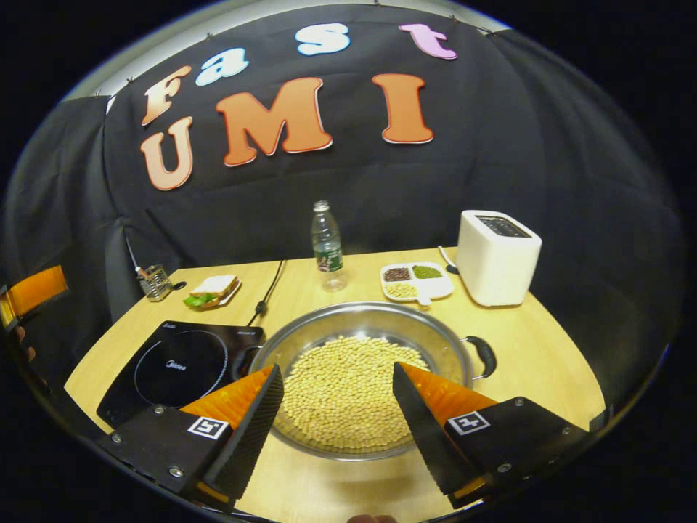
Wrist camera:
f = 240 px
Estimate the true distance between the point at x=437, y=280 and the point at x=315, y=250. (Unit: centimeters) Leave out the unit.
29.0
Depth estimate for the point at x=292, y=353, please. (Unit: centimeters) Leave out the unit.
32.2
what is the distance from camera to the point at x=385, y=121 minus the distance to the point at x=281, y=302
(Unit: centimeters) Leave out the unit.
9.2
Camera-to-point at x=315, y=250 range, in centimeters? Leave out the unit.
51.7
Tell me if the point at x=437, y=280 is nearer to the camera than 30 cm. Return a boolean.
False
what's the real distance the point at x=281, y=302 to the point at x=385, y=121
(Unit: centimeters) Leave out the unit.
66.7
